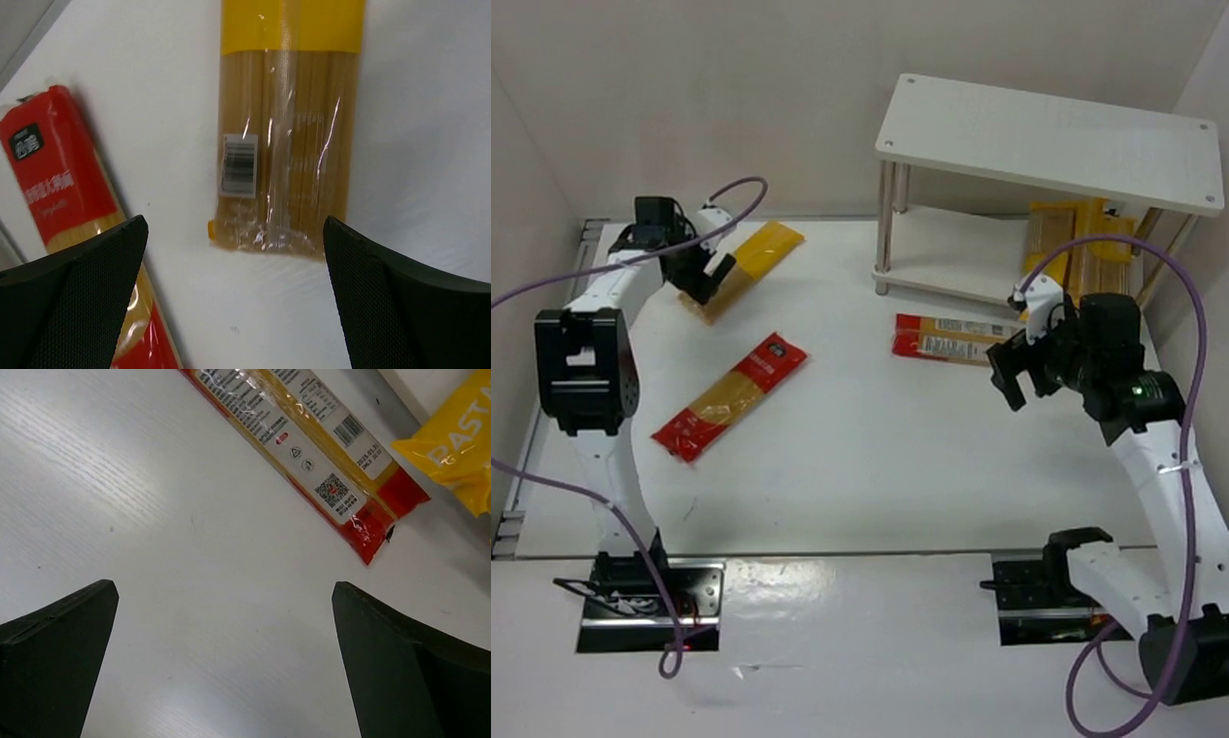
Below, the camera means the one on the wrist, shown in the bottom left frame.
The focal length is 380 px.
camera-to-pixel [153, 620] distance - 34.2 centimetres
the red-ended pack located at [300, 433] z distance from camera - 33.5 centimetres
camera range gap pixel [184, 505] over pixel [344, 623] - 21.0 centimetres
